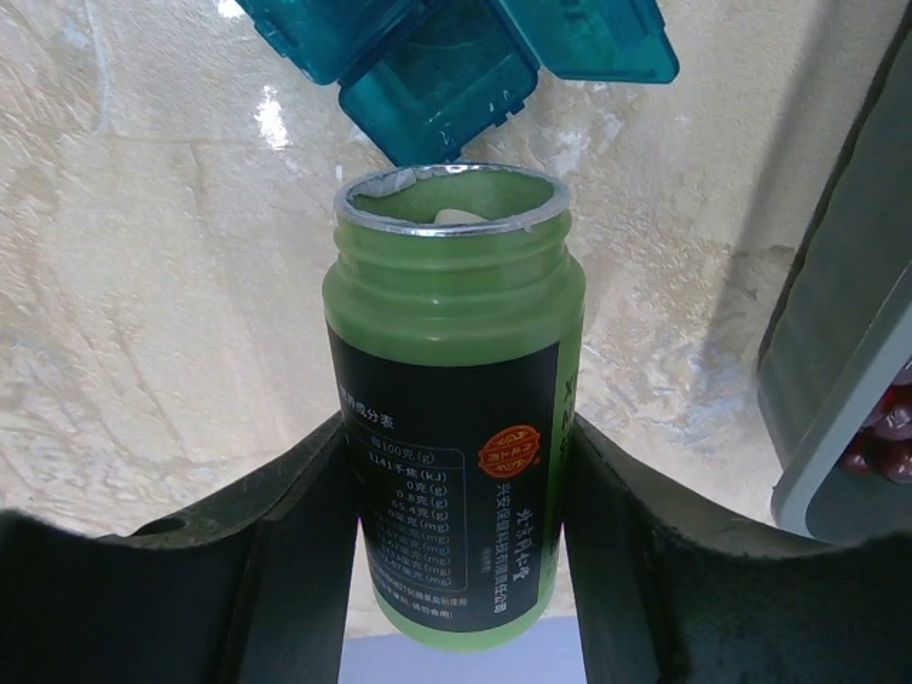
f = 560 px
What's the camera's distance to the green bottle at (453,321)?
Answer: 3 inches.
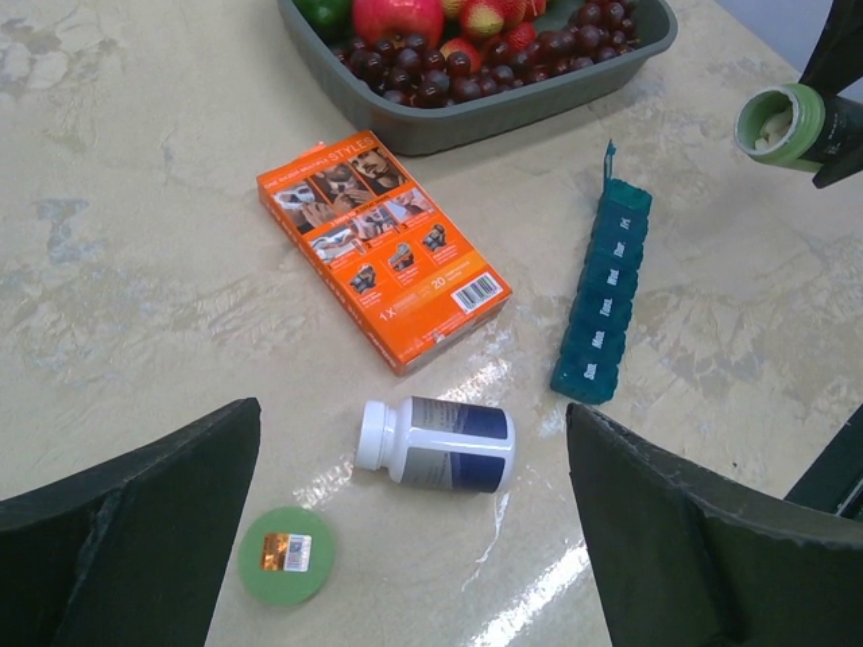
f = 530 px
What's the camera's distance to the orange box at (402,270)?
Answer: 14 inches.
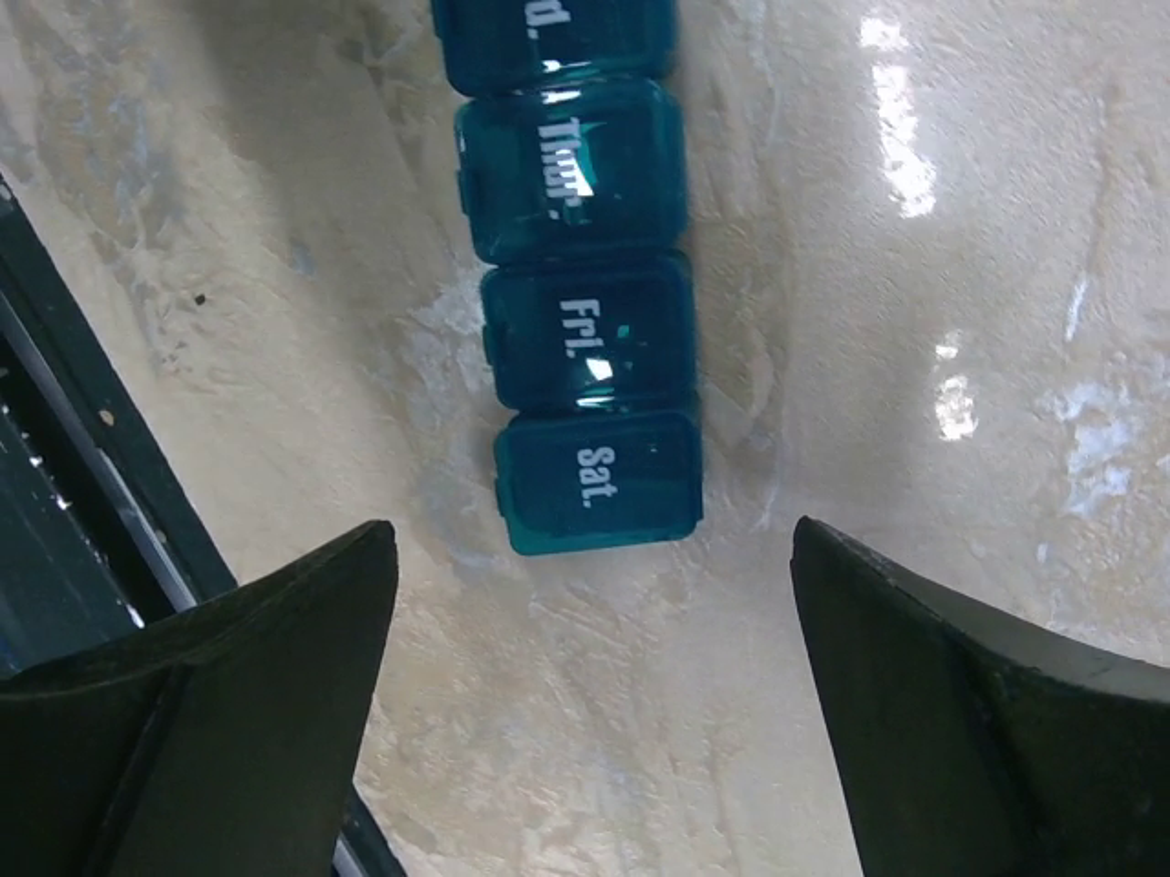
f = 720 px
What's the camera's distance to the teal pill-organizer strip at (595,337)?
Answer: 5 inches.
